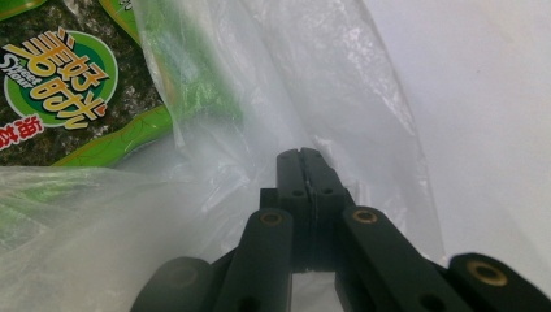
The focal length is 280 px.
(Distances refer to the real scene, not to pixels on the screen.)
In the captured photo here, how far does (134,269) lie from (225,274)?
80 mm

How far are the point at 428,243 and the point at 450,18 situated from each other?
0.480 feet

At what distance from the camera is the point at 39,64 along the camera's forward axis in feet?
0.445

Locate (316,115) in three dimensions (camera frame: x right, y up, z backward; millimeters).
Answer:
(24, 23, -163)

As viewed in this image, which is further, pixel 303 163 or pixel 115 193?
pixel 115 193

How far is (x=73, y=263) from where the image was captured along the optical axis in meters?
0.114

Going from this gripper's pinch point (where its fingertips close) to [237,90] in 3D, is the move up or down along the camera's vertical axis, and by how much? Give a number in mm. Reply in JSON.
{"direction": "up", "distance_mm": 42}

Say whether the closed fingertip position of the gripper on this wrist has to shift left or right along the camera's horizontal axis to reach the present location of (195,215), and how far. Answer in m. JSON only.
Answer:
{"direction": "left", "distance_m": 0.045}

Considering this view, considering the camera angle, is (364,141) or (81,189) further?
(364,141)

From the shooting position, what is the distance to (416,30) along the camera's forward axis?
0.181 meters

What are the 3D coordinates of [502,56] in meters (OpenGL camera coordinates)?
(0.146, 0.064, -0.180)

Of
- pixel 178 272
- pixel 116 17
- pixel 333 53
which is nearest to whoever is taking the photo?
pixel 178 272

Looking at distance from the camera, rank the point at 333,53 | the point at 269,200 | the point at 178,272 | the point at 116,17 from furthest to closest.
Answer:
the point at 333,53, the point at 116,17, the point at 269,200, the point at 178,272

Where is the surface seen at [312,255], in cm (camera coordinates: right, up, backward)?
(1.0, -2.8, -7.9)

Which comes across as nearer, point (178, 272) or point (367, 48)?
point (178, 272)

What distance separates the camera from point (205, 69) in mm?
160

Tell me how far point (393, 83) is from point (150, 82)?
0.137 m

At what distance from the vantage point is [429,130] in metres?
0.165

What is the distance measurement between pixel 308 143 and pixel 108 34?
0.118 m

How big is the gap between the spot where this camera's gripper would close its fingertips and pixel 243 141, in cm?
4.5

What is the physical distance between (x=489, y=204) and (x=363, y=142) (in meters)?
0.077

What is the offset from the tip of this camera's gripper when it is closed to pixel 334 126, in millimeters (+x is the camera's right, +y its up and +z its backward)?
(26, 23, -51)

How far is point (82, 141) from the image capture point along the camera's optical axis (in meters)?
0.133

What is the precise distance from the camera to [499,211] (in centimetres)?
15.6

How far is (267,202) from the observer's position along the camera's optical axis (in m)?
0.084

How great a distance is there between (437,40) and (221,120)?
0.146 meters

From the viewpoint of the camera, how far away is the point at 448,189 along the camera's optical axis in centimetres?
15.7
